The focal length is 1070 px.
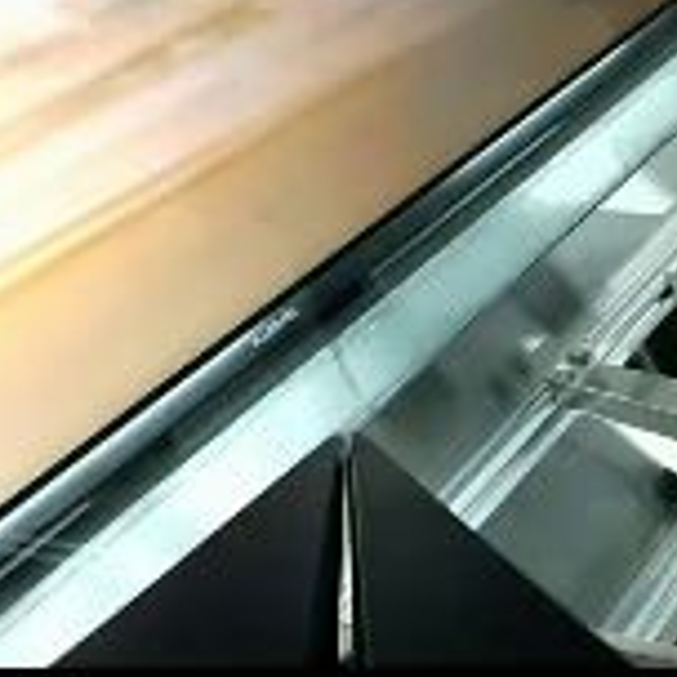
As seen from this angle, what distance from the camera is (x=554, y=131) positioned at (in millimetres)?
626

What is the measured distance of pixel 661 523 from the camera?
626 millimetres

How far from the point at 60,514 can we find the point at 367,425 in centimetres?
14.9

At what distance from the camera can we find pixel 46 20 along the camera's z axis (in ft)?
1.424

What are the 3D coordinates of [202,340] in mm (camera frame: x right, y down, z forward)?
(-60, 1, 472)

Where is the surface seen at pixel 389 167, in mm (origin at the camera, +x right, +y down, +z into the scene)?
(26, -88, 546)

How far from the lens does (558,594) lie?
1.871 feet

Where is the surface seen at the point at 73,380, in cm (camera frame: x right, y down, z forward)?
(-10.7, 1.7, 43.4)

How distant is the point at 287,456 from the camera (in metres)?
0.472

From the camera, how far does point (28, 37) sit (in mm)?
429

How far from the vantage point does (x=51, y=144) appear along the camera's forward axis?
433 mm

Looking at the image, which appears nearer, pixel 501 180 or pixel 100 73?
pixel 100 73

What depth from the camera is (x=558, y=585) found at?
57.0 cm

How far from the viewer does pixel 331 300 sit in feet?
1.702

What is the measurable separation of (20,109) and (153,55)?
0.224 ft

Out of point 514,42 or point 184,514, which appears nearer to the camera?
point 184,514

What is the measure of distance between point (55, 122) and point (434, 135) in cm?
21.3

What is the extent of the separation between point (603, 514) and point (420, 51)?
10.74 inches

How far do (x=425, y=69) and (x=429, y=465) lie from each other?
20.9 centimetres

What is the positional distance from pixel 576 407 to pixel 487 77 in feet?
0.627

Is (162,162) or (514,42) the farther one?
(514,42)
